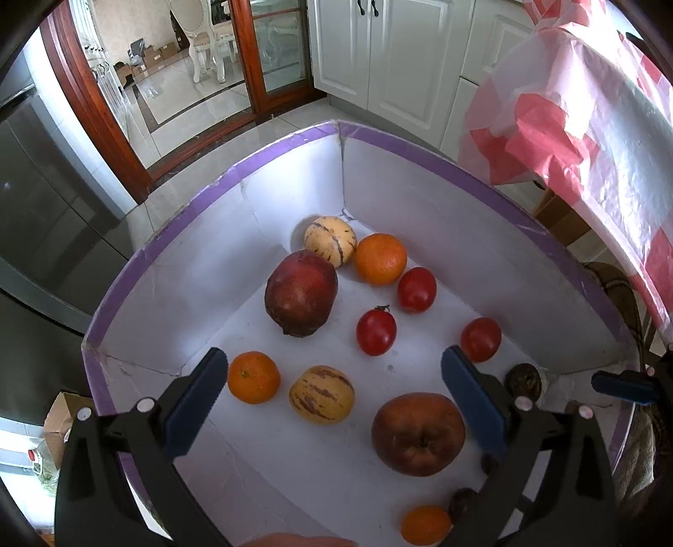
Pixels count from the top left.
**Question:** Estimate the camera's range to point [229, 386]. [mm] Answer in a sentence.
**Answer:** It's about 183 mm away.

**Question:** Based on this photo, what's the distance between point [490, 177] and point [347, 199]? [mm] Answer in a sentence.
**Answer:** The distance is about 146 mm.

**Question:** Which one is closer to the lens, point [490, 177] or point [393, 480], in this image? Answer in a sentence.
**Answer:** Point [393, 480] is closer to the camera.

**Question:** Is the camera more than 200 mm away from point [347, 199]? Yes or no?
**Answer:** Yes.

**Question:** Compute the depth of point [299, 118] in camera coordinates. [mm] Tell me briefly.
**Answer:** 1212 mm or so.

**Question:** What's the depth to point [294, 83]? [mm] Answer in a sentence.
**Answer:** The depth is 1201 mm.

